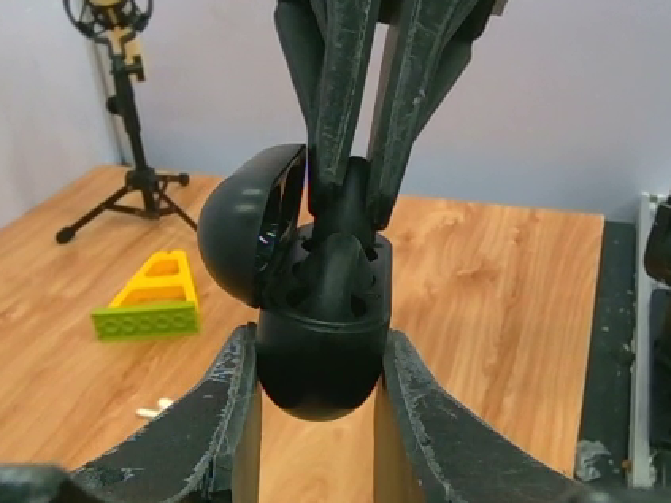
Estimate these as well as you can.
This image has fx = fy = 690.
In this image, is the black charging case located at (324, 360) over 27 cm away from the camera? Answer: No
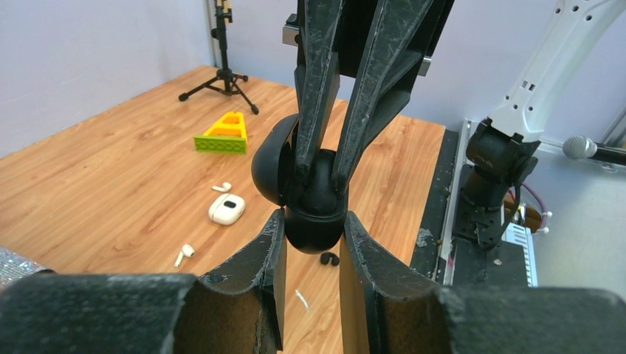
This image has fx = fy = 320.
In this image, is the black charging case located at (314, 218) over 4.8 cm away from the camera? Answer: Yes
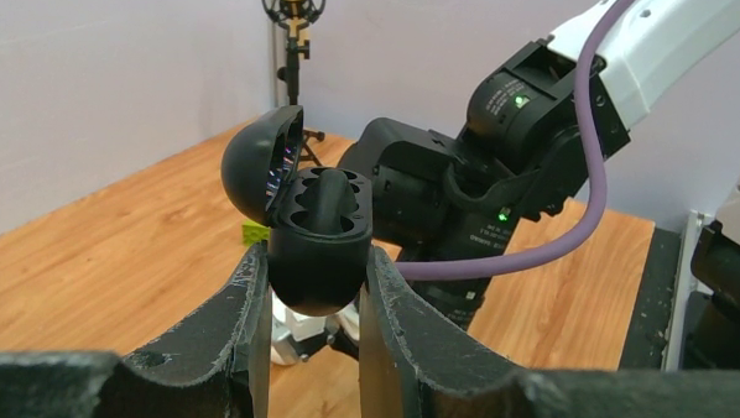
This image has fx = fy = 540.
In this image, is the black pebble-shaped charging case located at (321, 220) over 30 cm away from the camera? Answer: No
